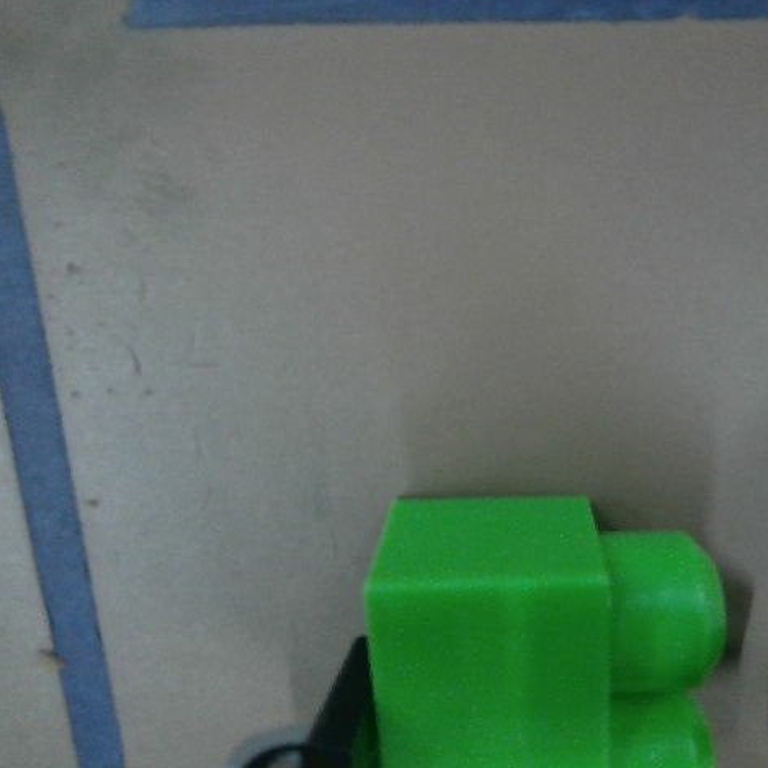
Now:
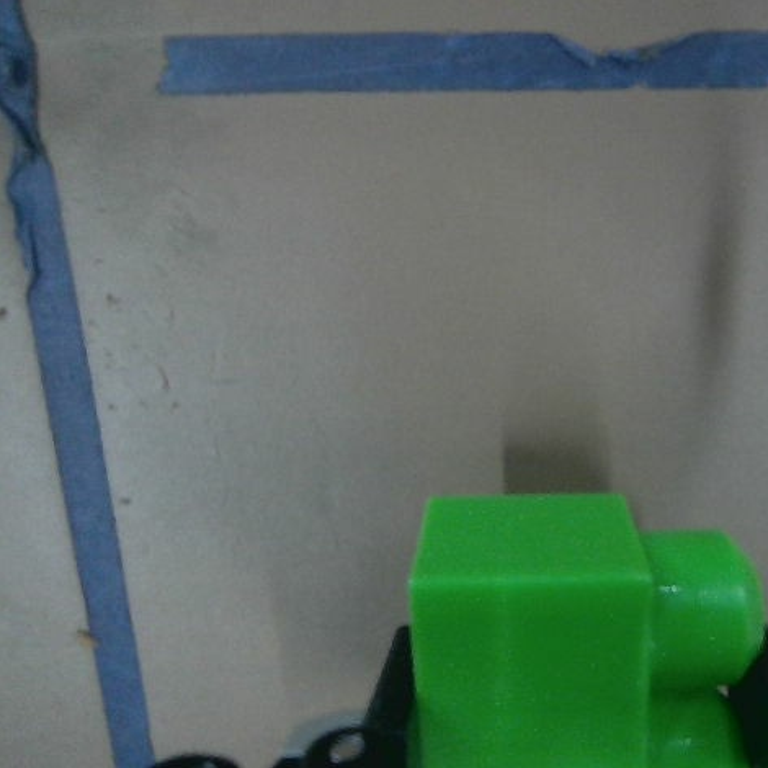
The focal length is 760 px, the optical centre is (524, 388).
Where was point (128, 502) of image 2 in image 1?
[95, 504]
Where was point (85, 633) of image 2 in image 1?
[49, 652]
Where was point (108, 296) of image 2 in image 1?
[69, 265]
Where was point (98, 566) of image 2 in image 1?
[63, 577]
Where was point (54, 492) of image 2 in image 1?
[11, 493]
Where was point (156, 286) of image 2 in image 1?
[124, 254]
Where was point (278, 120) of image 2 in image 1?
[265, 56]
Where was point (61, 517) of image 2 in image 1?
[19, 521]
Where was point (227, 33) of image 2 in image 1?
out of view
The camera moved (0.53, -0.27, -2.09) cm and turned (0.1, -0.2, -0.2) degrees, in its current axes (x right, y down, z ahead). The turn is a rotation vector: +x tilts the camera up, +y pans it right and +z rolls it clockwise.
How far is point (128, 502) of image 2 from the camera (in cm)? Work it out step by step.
Match in image 1: (95, 504)
Lens distortion: small
With the camera's turn undone = (95, 504) rotated by (-0.1, 0.2, 0.2) degrees = (98, 504)
Disparity in x = 98 - 128 = -30 px
Pixels from centre = 98 - 524 = -426 px
Depth = (focal length · move right - pixels from centre · move ahead) / disparity = (760 · 0.53 - (-426) · (-2.09)) / (-30) = (402.8 - 890.34) / (-30) = -487.54 / (-30) = 16.3 cm
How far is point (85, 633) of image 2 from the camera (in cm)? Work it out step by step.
Match in image 1: (49, 652)
Lens distortion: small
With the camera's turn undone = (49, 652) rotated by (-0.1, 0.2, 0.2) degrees = (51, 651)
Disparity in x = 51 - 85 = -34 px
Pixels from centre = 51 - 524 = -473 px
Depth = (focal length · move right - pixels from centre · move ahead) / disparity = (760 · 0.53 - (-473) · (-2.09)) / (-34) = (402.8 - 988.57) / (-34) = -585.77 / (-34) = 17.2 cm
